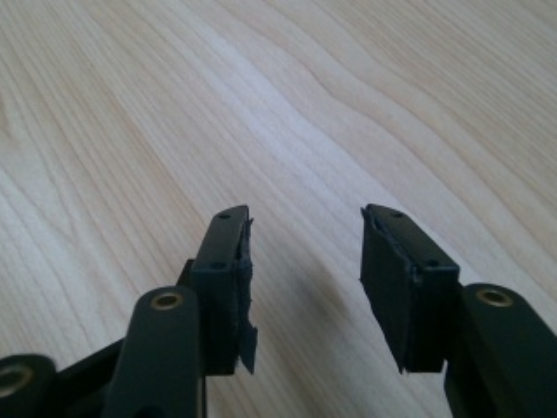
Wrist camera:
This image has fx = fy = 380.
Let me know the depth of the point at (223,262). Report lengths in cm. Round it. 7 cm
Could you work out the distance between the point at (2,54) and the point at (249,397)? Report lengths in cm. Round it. 16 cm
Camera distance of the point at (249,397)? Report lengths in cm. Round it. 11 cm
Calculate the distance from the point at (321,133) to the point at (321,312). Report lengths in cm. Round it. 7 cm
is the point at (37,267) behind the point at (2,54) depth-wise no
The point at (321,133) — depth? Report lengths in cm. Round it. 14 cm
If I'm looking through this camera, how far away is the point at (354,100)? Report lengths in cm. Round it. 15 cm
